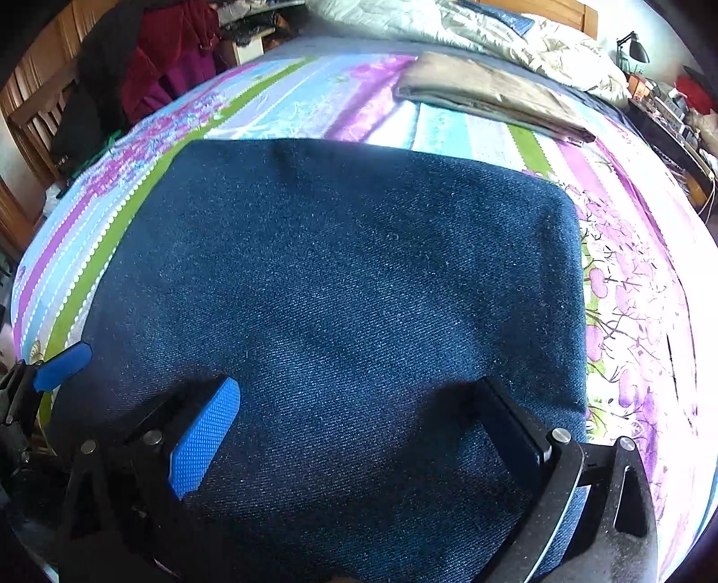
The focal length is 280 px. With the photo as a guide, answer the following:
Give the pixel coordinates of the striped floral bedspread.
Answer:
(637, 287)

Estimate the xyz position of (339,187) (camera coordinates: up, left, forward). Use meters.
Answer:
(0.064, 0.012, 0.150)

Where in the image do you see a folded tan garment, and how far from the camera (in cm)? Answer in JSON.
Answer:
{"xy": [488, 93], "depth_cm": 27.6}

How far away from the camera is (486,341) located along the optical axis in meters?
0.112

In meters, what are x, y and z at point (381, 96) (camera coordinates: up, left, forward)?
(0.284, -0.031, 0.313)

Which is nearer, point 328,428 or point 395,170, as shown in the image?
point 328,428

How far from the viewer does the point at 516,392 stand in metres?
0.101

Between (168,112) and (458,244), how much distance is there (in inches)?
27.15

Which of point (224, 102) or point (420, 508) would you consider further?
point (224, 102)

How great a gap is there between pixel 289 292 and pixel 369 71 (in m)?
0.526

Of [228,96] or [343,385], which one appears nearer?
[343,385]

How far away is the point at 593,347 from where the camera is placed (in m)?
0.133

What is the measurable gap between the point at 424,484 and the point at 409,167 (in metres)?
0.159

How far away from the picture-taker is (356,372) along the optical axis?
0.363 feet

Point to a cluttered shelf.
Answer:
(668, 112)

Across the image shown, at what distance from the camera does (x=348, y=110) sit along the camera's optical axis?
0.289 meters

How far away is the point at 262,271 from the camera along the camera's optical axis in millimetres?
135

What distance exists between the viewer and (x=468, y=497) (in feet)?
0.261

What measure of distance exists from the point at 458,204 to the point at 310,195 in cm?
8.4

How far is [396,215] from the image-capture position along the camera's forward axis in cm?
13.9
